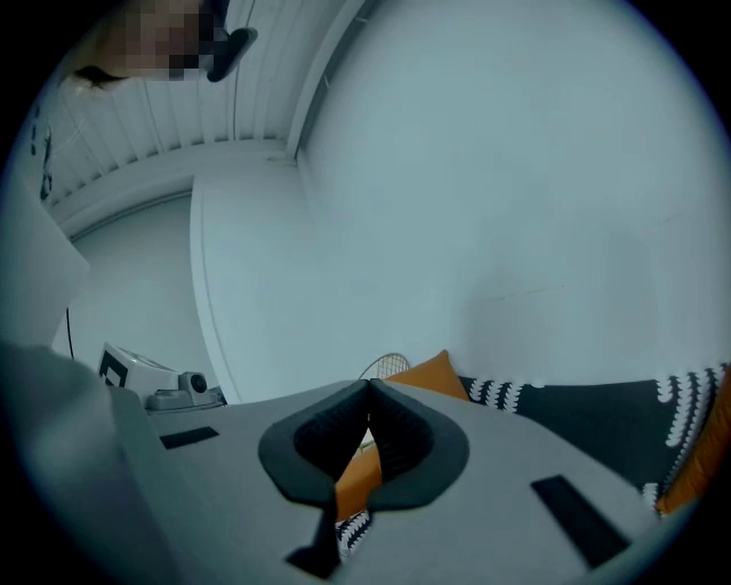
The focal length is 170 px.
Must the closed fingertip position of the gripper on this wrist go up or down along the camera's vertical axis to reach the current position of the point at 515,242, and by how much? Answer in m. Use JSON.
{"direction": "up", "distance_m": 0.201}

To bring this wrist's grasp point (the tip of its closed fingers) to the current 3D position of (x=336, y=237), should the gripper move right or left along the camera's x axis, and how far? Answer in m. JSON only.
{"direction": "left", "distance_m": 0.217}

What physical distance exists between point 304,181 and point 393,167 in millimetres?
1178

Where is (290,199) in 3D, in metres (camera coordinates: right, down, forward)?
(-0.721, -0.877, 1.419)

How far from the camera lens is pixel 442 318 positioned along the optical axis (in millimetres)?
665

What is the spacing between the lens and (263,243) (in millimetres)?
1259

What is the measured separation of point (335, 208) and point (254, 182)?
0.94 meters

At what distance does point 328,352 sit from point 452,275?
1.16 meters

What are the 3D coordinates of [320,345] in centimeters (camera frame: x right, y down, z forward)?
(-39.1, 42.9, 136.0)

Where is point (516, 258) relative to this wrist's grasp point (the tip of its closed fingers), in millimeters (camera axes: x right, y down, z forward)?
(443, -155, 305)

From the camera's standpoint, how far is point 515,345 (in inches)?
17.57

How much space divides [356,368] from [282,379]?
0.59 meters

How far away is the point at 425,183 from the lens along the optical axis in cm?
60.0

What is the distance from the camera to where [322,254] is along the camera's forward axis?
1395mm

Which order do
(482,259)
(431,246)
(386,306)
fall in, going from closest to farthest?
(482,259) → (431,246) → (386,306)

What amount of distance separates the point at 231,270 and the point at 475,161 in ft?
5.18

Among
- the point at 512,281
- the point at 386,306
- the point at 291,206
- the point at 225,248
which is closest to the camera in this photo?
the point at 512,281

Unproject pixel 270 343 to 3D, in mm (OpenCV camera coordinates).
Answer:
(-740, 378, 1181)

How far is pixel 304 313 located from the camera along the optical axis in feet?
4.40

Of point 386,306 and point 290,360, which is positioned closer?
point 386,306

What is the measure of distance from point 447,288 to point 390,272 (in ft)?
0.99

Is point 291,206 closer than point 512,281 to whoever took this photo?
No

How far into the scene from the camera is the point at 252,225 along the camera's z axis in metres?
1.23

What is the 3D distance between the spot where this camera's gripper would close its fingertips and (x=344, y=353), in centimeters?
140.4

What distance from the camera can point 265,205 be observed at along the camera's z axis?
4.268ft

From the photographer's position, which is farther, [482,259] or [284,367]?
[284,367]

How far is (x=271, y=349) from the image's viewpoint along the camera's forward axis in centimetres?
117.8
